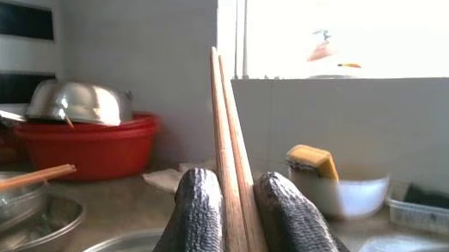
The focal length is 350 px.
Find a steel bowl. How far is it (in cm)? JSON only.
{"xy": [57, 100], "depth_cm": 63.6}
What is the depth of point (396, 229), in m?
0.426
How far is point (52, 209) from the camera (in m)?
0.378
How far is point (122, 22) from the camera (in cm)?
86.5
